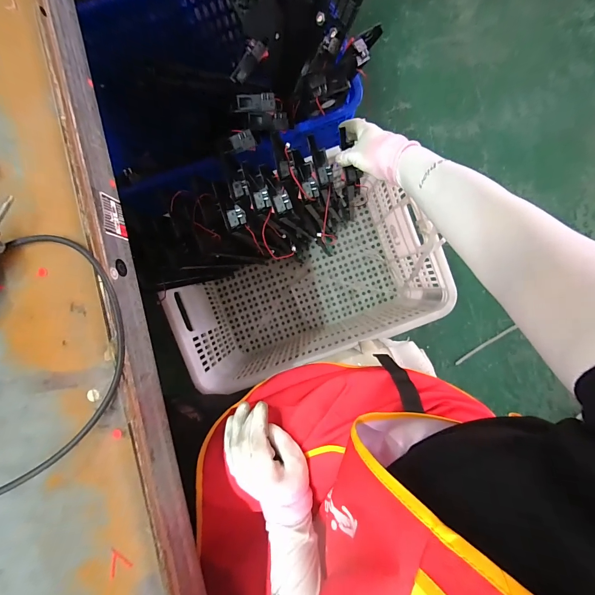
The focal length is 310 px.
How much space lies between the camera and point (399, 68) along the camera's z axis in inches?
40.77

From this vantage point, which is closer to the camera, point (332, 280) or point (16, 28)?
point (16, 28)

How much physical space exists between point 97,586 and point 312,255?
88.5cm

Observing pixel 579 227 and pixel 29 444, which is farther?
pixel 579 227

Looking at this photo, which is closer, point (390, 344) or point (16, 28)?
point (16, 28)

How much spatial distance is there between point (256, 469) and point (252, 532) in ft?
0.579

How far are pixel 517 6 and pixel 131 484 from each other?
1.610 m

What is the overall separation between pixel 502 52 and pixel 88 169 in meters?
1.336

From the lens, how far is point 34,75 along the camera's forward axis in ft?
0.941

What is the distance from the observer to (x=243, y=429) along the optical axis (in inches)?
14.87

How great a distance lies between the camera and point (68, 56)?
0.312 metres

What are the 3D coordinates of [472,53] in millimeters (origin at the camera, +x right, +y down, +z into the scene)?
(576, -803, 1028)

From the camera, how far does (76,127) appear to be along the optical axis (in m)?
0.301

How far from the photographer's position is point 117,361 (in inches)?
11.17

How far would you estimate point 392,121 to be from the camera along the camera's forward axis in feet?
3.423

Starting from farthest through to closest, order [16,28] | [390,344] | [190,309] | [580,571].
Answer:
[190,309] > [390,344] > [16,28] > [580,571]

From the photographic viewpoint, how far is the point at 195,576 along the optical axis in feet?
1.119

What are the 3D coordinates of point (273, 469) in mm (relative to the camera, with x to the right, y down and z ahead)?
(-28, 195, 354)

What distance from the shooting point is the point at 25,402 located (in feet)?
0.965

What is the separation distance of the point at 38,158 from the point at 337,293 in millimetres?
855

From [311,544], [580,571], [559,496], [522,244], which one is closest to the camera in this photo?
[580,571]

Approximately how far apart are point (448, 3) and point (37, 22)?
4.179 feet

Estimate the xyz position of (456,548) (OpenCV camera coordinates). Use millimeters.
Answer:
(82, 130, 161)
